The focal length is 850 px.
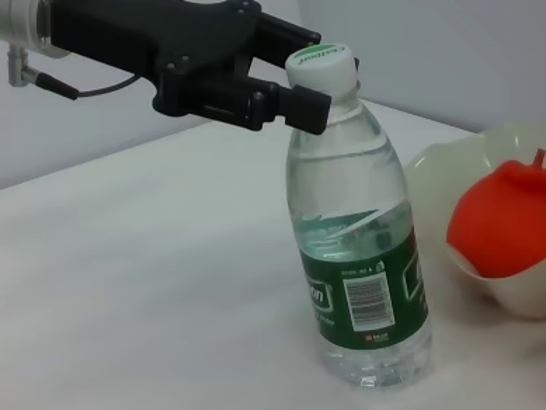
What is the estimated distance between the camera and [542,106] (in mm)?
686

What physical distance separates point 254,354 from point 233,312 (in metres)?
0.055

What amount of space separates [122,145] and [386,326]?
1.847 feet

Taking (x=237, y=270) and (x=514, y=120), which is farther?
(x=514, y=120)

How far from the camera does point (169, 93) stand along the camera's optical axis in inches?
14.75

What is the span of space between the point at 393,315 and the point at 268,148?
1.399 feet

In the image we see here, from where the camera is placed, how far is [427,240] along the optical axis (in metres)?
0.506

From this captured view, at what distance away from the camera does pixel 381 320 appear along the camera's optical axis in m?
0.428

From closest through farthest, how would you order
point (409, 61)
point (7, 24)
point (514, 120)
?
1. point (7, 24)
2. point (514, 120)
3. point (409, 61)

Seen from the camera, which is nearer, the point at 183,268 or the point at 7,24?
the point at 7,24

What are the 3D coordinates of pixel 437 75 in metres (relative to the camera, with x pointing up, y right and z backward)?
(0.122, 0.154, -0.794)

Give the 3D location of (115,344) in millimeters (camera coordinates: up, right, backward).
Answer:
(-88, -99, -542)

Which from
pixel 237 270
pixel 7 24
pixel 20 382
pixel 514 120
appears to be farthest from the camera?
pixel 514 120

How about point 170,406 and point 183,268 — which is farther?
point 183,268

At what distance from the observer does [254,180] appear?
76.2 cm

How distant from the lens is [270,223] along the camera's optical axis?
0.668m

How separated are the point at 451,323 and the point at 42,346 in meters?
0.260

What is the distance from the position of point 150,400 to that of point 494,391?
184 millimetres

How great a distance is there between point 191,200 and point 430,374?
1.121 ft

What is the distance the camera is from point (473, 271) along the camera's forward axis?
1.496 feet

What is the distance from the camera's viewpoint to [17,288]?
2.111 feet

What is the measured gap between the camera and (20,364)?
0.541 m

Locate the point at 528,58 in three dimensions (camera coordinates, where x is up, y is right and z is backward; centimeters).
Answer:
(11.8, 20.4, -67.9)
